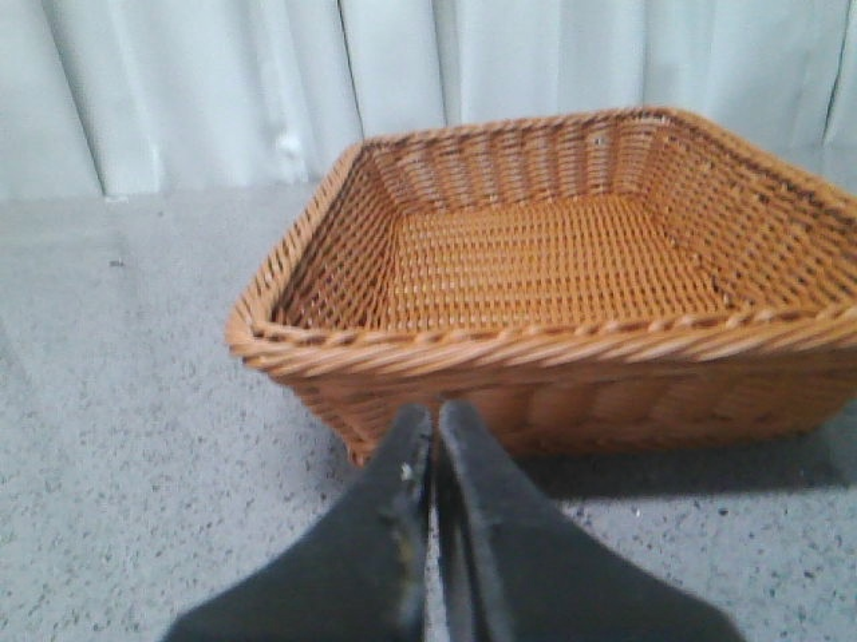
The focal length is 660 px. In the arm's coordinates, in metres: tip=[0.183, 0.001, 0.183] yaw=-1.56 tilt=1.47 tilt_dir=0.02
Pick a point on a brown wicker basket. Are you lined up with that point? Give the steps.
Brown wicker basket: pixel (623, 280)
Going straight down, the gripper lands: below the image
Offset right in the image ≈ 0.103 m
Offset up in the image ≈ 0.229 m
Image right, in the arm's axes = (cos(yaw), sin(yaw)) = (cos(-1.56), sin(-1.56)) = (0.011, -1.000)
Image up, in the arm's axes = (-sin(yaw), cos(yaw)) = (1.000, 0.011)
Move = offset right × image right + offset up × image up = 0.103 × (0.011, -1.000) + 0.229 × (1.000, 0.011) = (0.230, -0.100) m
Goal = tip + move = (0.183, 0.001) + (0.230, -0.100) = (0.413, -0.099) m
Length of the move = √(0.230² + (-0.100)²) = 0.251 m
Lined up (within 0.02 m)? 0.251 ≥ 0.02, so no
